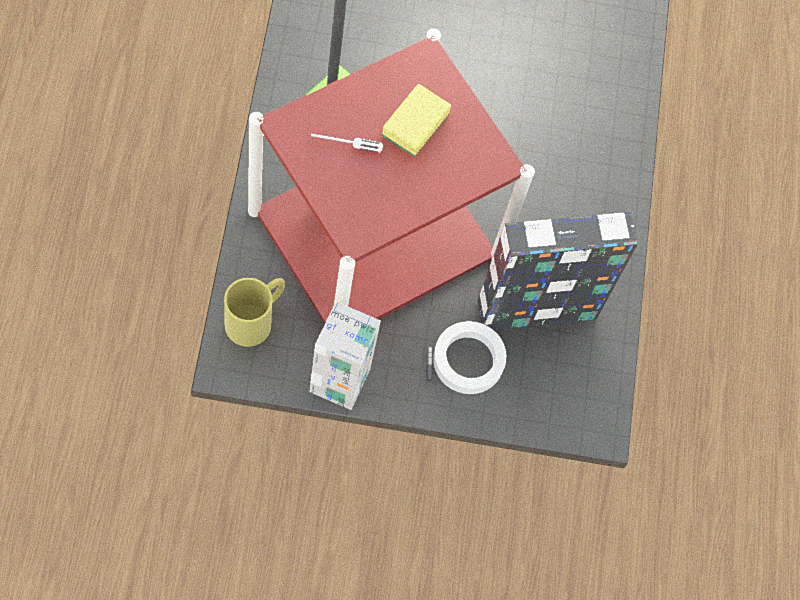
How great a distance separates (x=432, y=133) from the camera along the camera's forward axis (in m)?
2.25

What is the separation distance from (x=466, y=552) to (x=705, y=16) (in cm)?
144.2

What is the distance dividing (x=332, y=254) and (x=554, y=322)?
362 mm

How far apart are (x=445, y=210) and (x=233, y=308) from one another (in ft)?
1.35

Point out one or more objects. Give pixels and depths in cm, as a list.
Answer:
- screwdriver [358,143]: 222.2 cm
- mug [250,310]: 244.1 cm

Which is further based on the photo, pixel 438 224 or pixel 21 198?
pixel 21 198

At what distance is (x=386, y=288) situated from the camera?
97.05 inches

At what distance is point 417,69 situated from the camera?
2293 millimetres

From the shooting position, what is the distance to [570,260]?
2.26 meters

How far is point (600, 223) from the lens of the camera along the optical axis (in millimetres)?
2244

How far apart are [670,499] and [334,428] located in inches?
28.17

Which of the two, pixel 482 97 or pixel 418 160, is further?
pixel 482 97

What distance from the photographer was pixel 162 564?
124.71 inches

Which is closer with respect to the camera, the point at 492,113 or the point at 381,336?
the point at 381,336

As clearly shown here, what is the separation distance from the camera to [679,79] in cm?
372.1

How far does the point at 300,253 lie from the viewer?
97.42 inches

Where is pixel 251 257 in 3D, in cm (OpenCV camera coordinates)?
(-23.1, -6.6, 247.9)

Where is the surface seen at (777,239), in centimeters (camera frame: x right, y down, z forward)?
(84.9, -13.6, 358.1)
